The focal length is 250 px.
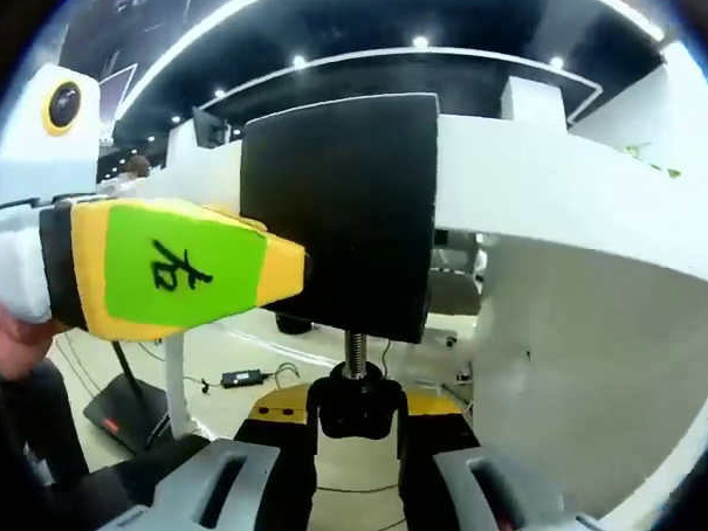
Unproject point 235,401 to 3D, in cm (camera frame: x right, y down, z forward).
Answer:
(-47.4, 53.7, 79.1)

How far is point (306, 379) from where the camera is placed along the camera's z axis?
0.977 metres

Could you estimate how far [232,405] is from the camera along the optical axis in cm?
76.8

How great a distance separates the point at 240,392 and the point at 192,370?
0.314 m

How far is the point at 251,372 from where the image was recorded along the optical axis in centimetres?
95.6

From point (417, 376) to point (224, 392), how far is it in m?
0.849

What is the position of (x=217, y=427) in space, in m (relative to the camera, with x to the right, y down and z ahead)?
(-0.497, 0.576, 0.643)

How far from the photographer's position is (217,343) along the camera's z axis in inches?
46.35

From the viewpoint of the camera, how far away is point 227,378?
2.921 ft

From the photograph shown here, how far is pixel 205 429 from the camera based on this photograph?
61.6 centimetres

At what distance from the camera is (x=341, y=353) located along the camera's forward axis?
46.74 inches

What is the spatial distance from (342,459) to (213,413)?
0.511 m

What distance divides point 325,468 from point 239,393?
0.487 metres

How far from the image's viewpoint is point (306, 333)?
1.365 metres

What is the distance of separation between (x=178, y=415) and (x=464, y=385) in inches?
43.81

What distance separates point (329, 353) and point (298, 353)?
0.154m

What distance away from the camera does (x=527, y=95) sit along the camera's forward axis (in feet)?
6.278

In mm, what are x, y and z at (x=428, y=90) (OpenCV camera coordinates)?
(1186, -2854, 3146)
